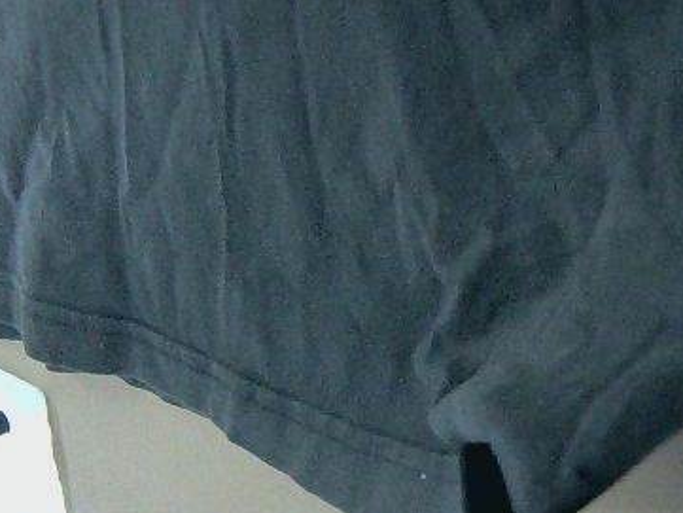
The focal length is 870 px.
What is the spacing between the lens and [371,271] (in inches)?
9.19

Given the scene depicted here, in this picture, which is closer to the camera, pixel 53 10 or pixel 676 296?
pixel 676 296

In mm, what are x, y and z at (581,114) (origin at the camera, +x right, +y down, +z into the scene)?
(51, -30, 181)

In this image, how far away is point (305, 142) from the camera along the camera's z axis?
233 millimetres

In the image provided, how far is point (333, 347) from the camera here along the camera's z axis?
0.25 m

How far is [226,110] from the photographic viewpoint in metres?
0.25

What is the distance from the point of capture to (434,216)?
21.3 cm

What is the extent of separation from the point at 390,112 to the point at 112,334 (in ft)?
0.49

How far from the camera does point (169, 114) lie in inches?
10.37

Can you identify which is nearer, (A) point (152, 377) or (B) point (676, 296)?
(B) point (676, 296)

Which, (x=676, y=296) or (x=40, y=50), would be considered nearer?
(x=676, y=296)

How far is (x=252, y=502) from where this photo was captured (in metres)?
0.32

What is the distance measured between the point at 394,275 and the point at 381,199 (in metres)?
0.02

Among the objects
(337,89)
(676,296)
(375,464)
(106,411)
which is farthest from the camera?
(106,411)

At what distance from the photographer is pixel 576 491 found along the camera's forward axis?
0.14 metres

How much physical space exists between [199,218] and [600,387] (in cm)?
14.9

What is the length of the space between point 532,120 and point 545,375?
5.9 cm

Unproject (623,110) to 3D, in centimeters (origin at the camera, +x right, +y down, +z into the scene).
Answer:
(5.8, -3.0, 17.4)

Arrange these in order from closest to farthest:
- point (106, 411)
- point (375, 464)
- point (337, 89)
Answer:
point (337, 89)
point (375, 464)
point (106, 411)

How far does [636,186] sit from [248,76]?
0.11 metres

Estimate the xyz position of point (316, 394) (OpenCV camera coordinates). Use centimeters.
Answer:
(-0.7, 4.0, 26.3)

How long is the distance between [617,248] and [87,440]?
26.4cm

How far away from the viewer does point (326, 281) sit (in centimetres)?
24.5
